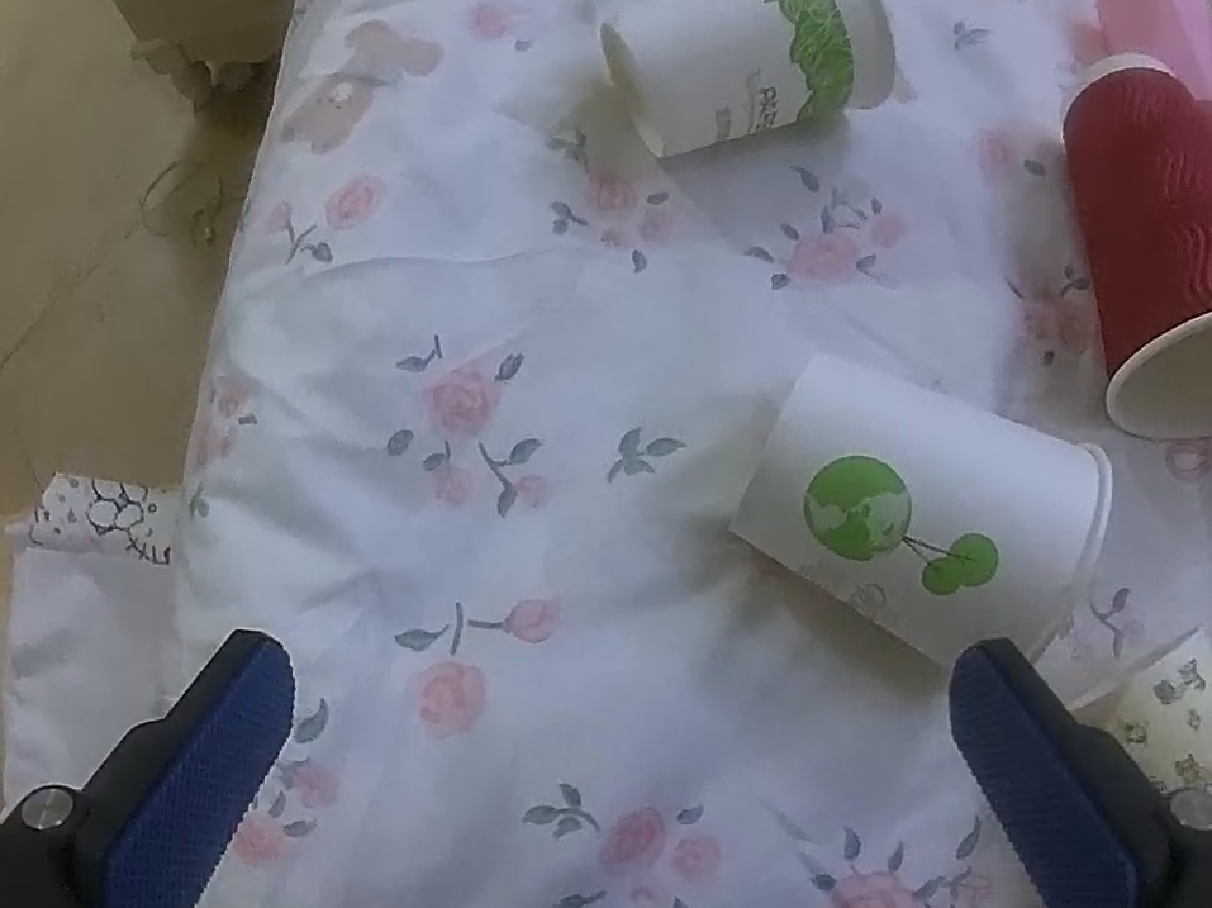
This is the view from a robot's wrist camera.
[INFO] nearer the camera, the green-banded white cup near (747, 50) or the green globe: green globe
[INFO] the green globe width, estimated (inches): 0.9
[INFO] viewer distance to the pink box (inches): 10.1
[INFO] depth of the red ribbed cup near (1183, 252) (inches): 7.4
